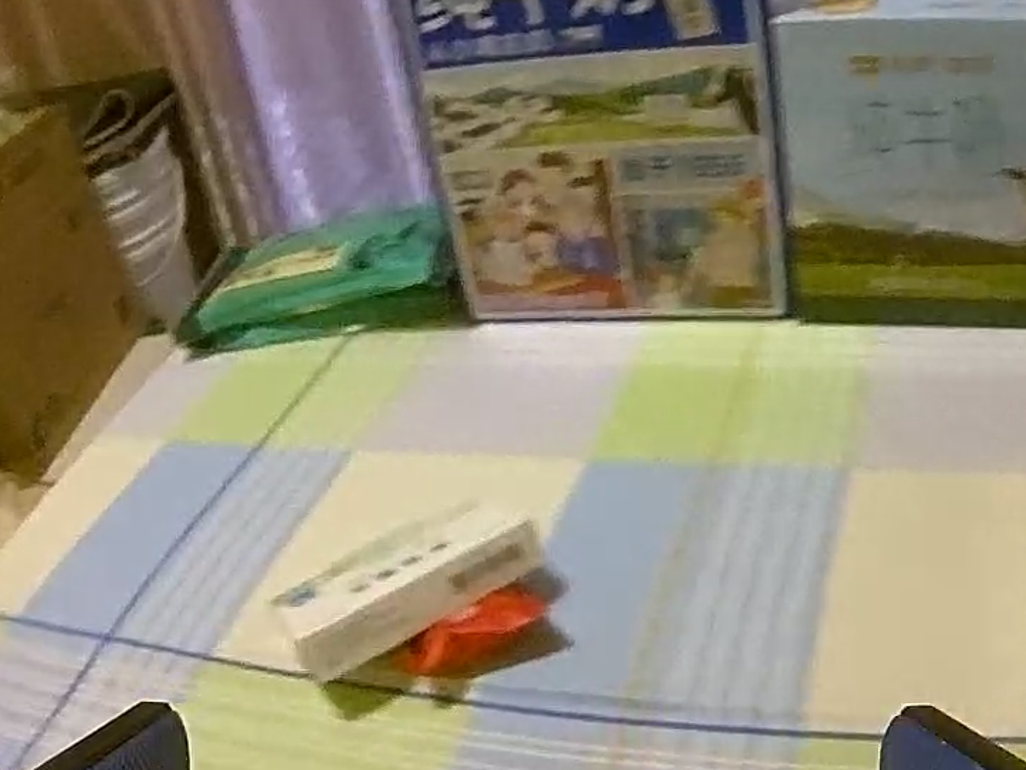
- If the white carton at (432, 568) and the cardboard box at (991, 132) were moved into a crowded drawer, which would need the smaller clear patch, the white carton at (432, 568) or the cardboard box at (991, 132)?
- The white carton.
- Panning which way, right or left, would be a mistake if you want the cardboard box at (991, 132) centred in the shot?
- Left.
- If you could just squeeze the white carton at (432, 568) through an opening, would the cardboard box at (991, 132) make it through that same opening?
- No.
